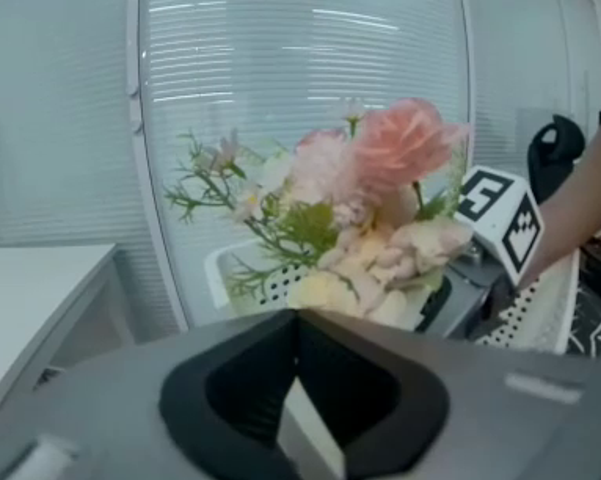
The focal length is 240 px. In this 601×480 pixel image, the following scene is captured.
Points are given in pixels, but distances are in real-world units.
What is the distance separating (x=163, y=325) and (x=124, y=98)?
74.2 cm

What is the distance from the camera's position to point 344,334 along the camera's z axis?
0.293ft

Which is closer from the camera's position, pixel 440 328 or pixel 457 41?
pixel 440 328

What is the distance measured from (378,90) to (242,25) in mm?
448

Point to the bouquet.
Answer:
(371, 189)

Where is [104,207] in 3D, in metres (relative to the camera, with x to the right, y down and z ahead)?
(-0.558, -0.070, 0.546)

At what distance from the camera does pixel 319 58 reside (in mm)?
538

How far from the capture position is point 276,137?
0.604 metres

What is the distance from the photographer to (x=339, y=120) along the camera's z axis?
2.058ft

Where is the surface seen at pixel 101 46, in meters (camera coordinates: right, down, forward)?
(-0.522, -0.481, 0.359)

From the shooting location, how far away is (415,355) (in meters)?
0.074

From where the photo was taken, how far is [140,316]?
72.6 centimetres

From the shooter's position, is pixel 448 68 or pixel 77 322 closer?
pixel 77 322

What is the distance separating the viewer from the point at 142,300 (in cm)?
70.1

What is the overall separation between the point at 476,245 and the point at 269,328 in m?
0.177

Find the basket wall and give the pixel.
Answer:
(528, 320)

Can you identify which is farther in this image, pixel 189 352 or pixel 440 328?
pixel 440 328

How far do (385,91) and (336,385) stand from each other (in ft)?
2.590

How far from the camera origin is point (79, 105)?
41.1 centimetres
